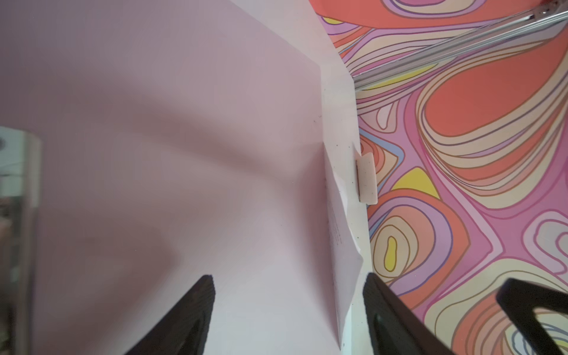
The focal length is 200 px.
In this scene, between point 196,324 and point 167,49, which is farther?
point 167,49

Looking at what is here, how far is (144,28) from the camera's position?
0.105m

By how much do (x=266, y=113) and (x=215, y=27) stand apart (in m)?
0.067

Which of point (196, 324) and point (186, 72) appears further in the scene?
point (186, 72)

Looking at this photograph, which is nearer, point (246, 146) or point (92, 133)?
point (92, 133)

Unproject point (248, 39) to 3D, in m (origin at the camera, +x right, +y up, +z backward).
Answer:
(-0.032, 0.109, -0.172)

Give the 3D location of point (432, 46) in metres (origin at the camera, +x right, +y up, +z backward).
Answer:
(0.407, 0.331, -0.551)

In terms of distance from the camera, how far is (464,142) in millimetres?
517

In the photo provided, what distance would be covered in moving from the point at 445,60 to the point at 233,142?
0.698m

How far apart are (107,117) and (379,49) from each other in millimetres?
651

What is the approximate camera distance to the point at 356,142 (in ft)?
1.805

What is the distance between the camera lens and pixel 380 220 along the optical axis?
0.611 m

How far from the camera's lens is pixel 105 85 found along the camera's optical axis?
0.290 ft

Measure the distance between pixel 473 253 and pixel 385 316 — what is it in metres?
0.605

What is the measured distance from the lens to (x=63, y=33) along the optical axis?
80 millimetres

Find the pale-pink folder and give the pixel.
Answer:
(154, 154)

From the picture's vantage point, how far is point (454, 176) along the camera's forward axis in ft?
1.710

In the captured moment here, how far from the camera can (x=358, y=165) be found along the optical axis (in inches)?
20.67
